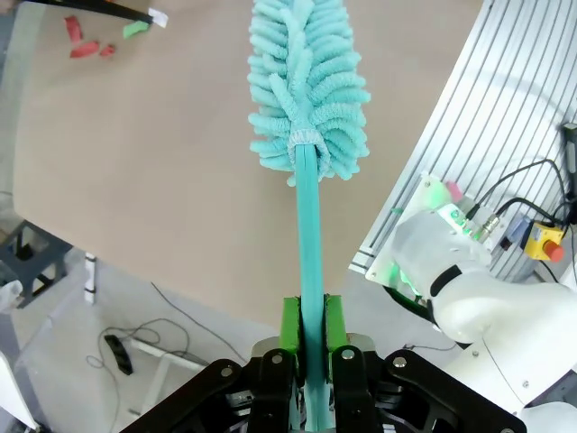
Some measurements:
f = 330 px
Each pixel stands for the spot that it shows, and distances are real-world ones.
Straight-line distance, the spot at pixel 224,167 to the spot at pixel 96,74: 23.4 centimetres.
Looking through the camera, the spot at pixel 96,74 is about 36.9 centimetres away.
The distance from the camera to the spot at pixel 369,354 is 10.7 centimetres.
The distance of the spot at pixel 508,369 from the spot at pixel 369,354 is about 26.6 centimetres.
